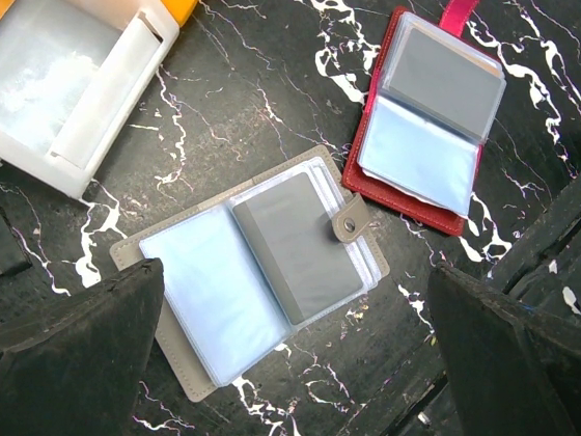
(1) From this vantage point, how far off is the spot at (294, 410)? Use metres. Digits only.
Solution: 0.293
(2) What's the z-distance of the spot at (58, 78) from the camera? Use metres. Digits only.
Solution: 0.276
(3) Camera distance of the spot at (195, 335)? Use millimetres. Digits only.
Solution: 253
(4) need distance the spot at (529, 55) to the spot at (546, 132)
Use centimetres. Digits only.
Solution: 7.0
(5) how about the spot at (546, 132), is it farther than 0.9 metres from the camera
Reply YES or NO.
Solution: NO
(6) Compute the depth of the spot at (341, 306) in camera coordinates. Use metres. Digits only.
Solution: 0.312
